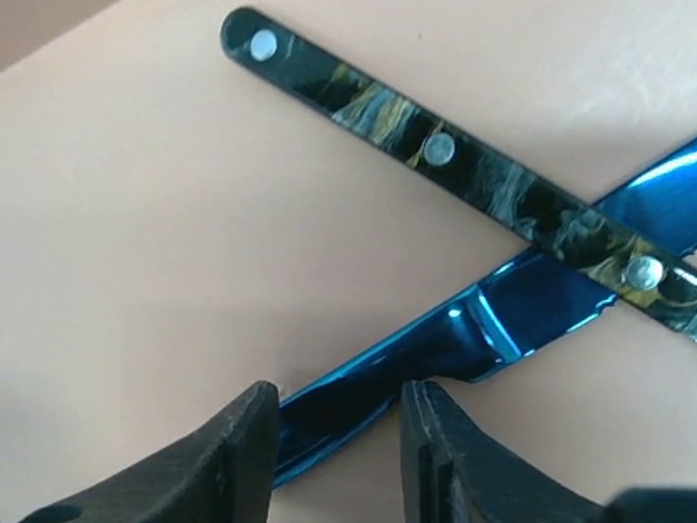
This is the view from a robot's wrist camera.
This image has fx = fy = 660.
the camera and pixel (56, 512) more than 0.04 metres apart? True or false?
true
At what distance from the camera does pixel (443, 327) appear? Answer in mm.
141 millimetres
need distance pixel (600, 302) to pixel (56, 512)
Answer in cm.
10.3 centimetres
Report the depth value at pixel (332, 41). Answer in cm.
15.0 centimetres
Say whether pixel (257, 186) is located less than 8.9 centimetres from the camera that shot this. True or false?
false
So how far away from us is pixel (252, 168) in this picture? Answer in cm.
15.7 centimetres
